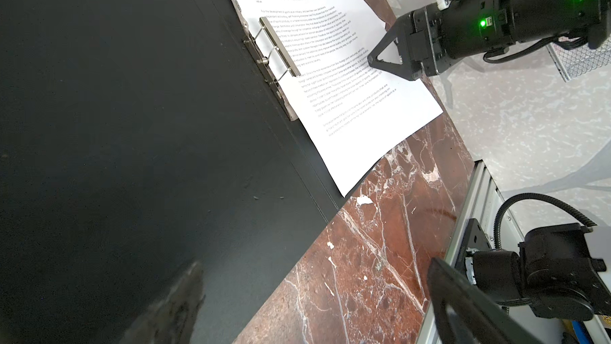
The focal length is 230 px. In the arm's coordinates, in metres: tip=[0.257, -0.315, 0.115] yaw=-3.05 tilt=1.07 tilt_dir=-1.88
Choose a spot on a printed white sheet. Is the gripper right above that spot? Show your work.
Printed white sheet: at (341, 97)
Going straight down, the gripper lands at: (231, 270)
Offset right in the image ≈ 0.121 m
Offset up in the image ≈ 0.199 m
Image right, in the arm's axes = (cos(yaw), sin(yaw)) = (cos(-3.05), sin(-3.05)) = (-0.996, -0.091)
Image up, in the arm's axes = (-sin(yaw), cos(yaw)) = (0.091, -0.996)
Move = offset right × image right + offset up × image up = 0.121 × (-0.996, -0.091) + 0.199 × (0.091, -0.996) = (-0.102, -0.209) m
New position = tip + move = (0.257, -0.315) + (-0.102, -0.209) = (0.155, -0.524) m
Distance to move = √((-0.102)² + (-0.209)²) = 0.233 m
Lined up (within 0.02 m)? 0.233 ≥ 0.02, so no
